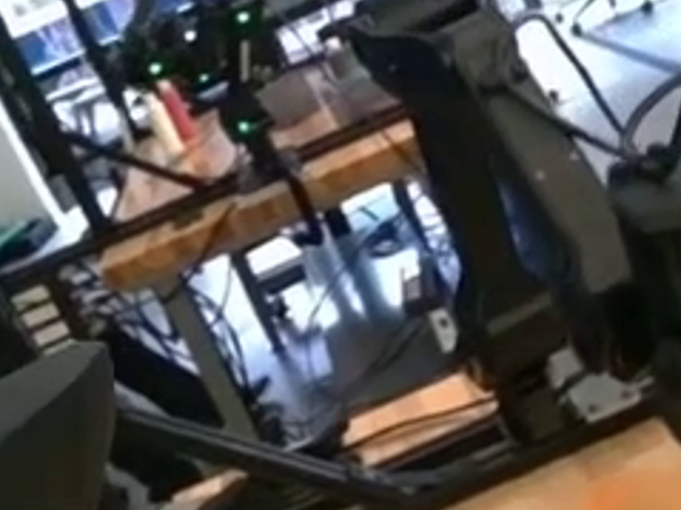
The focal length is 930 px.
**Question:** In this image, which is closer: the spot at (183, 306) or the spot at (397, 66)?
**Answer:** The spot at (397, 66)

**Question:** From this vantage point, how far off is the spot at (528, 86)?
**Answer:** Around 53.8 cm

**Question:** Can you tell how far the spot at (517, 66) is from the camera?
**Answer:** Around 54.1 cm

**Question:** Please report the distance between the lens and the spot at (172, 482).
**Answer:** Around 91.5 cm

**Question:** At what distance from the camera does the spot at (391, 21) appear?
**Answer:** Around 59.2 cm

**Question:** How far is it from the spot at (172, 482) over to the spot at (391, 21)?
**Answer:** Around 53.0 cm

